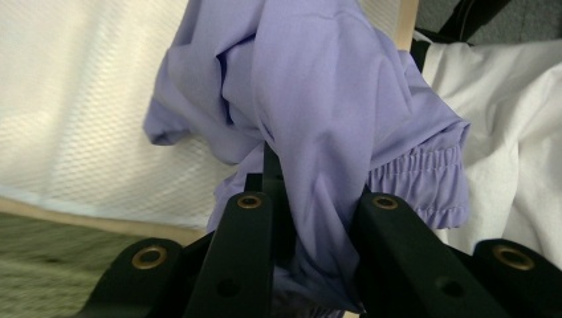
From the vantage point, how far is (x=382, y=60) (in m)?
0.08

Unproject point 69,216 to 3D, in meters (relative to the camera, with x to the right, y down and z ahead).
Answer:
(-0.204, 0.055, 0.275)

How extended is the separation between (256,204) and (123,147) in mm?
256

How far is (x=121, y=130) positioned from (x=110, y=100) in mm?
33

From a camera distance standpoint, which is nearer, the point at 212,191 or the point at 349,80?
the point at 349,80

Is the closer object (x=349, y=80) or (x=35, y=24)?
(x=349, y=80)

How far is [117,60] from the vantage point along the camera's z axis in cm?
29.0

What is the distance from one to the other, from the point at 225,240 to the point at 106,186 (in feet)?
0.89

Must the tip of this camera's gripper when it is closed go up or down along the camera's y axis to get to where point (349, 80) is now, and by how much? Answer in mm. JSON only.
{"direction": "up", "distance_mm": 24}

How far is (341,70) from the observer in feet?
0.27

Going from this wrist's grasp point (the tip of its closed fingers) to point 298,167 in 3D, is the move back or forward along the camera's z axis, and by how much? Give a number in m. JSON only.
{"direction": "back", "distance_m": 0.032}

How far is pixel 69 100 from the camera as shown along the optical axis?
28.1 cm

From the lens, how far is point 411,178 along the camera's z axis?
0.360 ft

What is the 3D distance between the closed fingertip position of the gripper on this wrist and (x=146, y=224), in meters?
0.23

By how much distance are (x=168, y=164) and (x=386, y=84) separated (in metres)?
0.25

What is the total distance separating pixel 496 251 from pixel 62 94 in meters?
0.35

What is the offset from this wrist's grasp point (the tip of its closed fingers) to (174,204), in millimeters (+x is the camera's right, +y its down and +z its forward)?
(-116, 43, 175)

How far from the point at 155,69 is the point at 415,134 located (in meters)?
0.27

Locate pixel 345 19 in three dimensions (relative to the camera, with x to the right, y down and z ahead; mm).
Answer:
(19, -42, 86)

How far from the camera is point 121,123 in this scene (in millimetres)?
285

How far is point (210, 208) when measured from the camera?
289 mm

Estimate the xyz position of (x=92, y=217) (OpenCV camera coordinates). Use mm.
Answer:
(-183, 57, 277)

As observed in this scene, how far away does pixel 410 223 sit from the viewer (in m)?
0.07

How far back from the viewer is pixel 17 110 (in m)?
0.28
